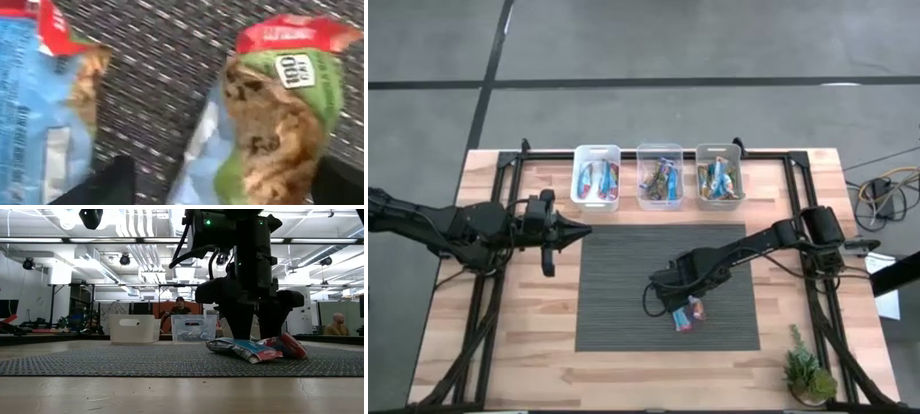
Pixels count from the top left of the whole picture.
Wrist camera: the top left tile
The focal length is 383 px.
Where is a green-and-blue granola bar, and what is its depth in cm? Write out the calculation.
Pixel: (259, 166)
Edge pixels: (186, 151), (306, 198)
Apparent size = √((306 - 186)² + (198 - 151)²) = 129 px
True size ≈ 3.2 cm
Distance from the camera = focal length · true size / apparent size = 383 · 3.2 / 129 = 9.5 cm
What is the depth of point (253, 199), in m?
0.092
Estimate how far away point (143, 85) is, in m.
0.105
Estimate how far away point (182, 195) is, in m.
0.100
